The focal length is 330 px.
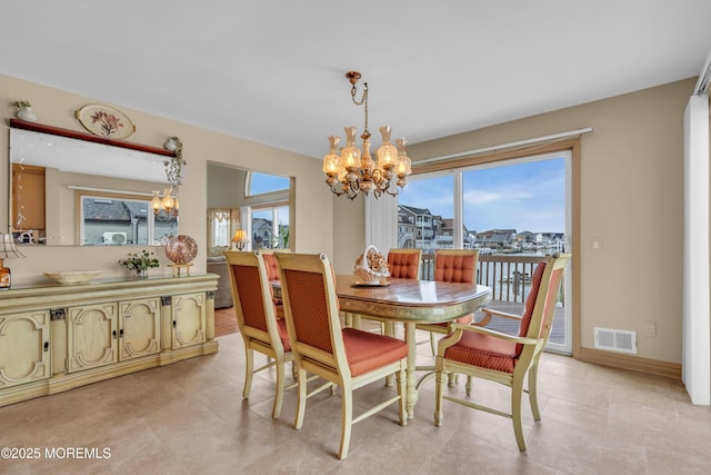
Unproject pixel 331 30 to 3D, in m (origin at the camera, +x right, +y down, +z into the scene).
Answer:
(-0.15, -1.31, 2.12)

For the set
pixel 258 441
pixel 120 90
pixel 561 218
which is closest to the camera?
pixel 258 441

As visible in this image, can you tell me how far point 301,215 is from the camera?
4992 mm

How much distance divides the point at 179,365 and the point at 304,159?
3183mm

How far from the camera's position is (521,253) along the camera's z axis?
3.93 metres

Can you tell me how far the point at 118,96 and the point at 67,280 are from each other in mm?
1670

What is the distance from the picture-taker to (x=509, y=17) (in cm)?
199

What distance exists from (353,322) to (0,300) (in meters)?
2.53

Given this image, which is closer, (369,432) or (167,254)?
(369,432)

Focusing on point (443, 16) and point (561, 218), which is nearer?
point (443, 16)

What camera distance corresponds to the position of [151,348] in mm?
3025

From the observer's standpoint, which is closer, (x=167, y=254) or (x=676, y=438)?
(x=676, y=438)

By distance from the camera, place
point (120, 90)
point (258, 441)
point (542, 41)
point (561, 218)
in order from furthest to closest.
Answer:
point (561, 218)
point (120, 90)
point (542, 41)
point (258, 441)

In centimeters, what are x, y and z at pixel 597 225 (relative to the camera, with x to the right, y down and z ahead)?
(228, -12, 316)

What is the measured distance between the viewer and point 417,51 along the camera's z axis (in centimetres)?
235

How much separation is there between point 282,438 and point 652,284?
10.6ft

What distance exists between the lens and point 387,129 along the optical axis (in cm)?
260

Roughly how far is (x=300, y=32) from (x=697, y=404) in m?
3.67

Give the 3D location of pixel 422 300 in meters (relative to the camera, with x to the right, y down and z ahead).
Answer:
(0.39, 0.37, 1.95)

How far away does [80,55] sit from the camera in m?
2.39

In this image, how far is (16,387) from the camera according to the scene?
7.75ft

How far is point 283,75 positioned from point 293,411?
250 cm

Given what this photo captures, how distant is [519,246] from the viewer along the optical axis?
12.9 feet
